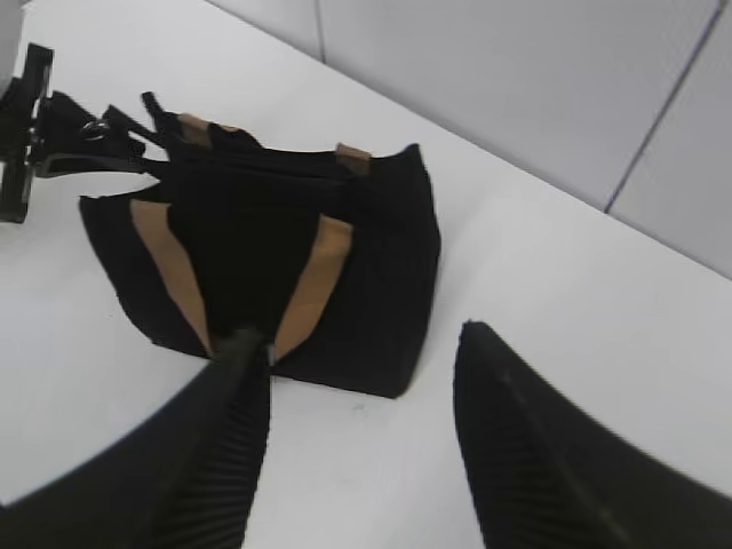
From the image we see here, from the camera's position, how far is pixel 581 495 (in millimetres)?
64

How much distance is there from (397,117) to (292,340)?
0.305 meters

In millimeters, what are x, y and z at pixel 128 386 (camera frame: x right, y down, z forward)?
(-215, 119, 507)

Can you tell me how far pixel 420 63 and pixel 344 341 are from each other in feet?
1.052

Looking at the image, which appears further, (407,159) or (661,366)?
(661,366)

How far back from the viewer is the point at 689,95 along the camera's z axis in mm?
443

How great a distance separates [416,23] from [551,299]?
0.301 meters

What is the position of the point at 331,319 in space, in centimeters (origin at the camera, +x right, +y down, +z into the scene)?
(-2.9, 5.1, 43.4)

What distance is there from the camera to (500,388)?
0.092 metres

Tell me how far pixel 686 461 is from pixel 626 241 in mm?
202

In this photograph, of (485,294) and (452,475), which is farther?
(485,294)

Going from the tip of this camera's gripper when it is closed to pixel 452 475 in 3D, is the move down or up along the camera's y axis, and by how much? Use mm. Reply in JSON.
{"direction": "down", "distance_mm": 155}

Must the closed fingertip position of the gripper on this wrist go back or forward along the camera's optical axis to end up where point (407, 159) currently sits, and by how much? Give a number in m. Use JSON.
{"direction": "forward", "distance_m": 0.276}

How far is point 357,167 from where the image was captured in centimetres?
39.7

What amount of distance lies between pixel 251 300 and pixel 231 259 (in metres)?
0.044

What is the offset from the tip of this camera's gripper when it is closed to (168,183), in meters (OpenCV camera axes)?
(-0.137, -0.074, 0.269)

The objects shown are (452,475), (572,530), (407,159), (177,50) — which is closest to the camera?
(572,530)

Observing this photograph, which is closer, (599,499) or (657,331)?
(599,499)

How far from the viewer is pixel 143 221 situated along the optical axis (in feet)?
1.240

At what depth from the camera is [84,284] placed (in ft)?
1.823

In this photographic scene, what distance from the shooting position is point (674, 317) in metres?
0.510

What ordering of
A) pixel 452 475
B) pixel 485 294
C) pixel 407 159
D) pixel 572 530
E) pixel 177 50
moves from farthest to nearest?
1. pixel 177 50
2. pixel 485 294
3. pixel 452 475
4. pixel 407 159
5. pixel 572 530

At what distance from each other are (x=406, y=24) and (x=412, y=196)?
250 mm

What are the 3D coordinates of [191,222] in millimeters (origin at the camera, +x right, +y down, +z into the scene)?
(-121, -21, 384)

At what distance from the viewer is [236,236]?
0.392m

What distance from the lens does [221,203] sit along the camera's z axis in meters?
0.384

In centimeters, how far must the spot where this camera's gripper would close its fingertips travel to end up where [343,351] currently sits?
34.2
